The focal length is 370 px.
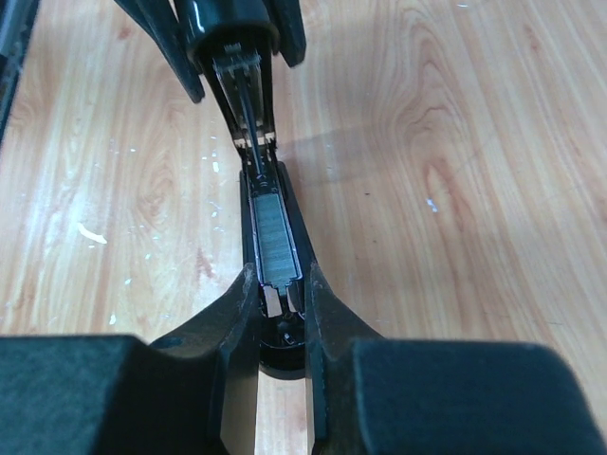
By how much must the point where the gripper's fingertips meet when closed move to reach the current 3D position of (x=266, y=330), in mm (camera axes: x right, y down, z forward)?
(-6, 17, -22)

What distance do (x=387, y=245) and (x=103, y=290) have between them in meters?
0.194

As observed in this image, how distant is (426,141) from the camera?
240mm

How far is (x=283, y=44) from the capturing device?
12.0 centimetres

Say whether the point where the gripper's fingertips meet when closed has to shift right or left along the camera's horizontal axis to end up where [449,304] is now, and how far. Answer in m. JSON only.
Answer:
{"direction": "right", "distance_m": 0.087}

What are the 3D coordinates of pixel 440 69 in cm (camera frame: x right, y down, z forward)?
(9.8, -10.9, 25.7)

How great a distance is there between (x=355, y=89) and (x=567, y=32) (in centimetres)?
14.4

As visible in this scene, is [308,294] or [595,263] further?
[595,263]

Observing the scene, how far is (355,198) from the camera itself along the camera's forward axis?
0.775 feet

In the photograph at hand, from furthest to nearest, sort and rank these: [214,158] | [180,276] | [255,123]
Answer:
1. [214,158]
2. [180,276]
3. [255,123]

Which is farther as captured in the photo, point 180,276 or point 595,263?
point 180,276

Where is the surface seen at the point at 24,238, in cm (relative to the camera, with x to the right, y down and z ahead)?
(-21.8, 1.0, 28.7)

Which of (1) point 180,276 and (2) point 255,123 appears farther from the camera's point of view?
(1) point 180,276

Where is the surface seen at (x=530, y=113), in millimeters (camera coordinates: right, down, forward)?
(145, -71, 230)

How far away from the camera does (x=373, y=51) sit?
277 millimetres

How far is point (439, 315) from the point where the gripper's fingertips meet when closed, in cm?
10.1

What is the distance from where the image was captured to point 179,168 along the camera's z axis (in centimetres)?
27.8

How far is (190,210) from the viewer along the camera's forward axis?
0.858 feet

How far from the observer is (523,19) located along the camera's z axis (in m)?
0.257

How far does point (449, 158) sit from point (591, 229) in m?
0.085

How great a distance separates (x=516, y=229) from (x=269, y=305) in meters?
0.156

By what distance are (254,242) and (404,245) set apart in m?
0.108

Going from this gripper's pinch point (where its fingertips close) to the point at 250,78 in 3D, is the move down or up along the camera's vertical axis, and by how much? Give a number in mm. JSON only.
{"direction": "up", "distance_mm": 69}

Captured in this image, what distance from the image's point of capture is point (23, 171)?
0.316 metres

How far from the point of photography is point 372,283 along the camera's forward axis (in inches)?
8.44

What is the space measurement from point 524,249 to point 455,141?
7.8cm

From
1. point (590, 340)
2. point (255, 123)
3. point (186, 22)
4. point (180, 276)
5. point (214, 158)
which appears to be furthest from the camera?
point (214, 158)
